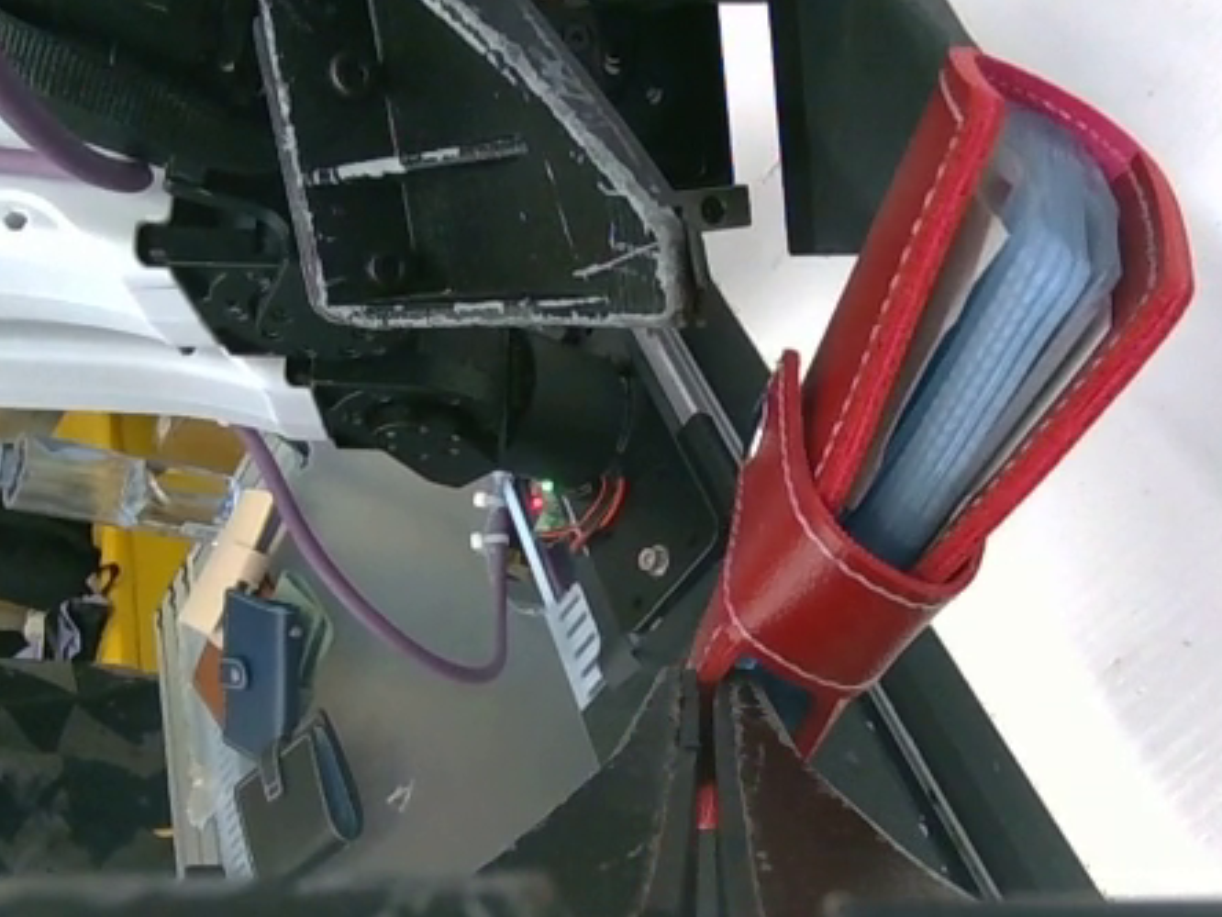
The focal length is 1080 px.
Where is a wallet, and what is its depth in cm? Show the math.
Position in the image: (813, 609)
Edges: (791, 681), (1102, 117)
Size in pixels = √((1102 − 791)² + (681 − 117)²) = 644 px
Real size ≈ 7.3 cm
Distance = focal length × real size ÷ size in pixels = 1080 × 7.3 ÷ 644 = 12.2 cm
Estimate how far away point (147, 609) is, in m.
2.324
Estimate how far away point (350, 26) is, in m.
0.168
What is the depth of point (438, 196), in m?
0.167
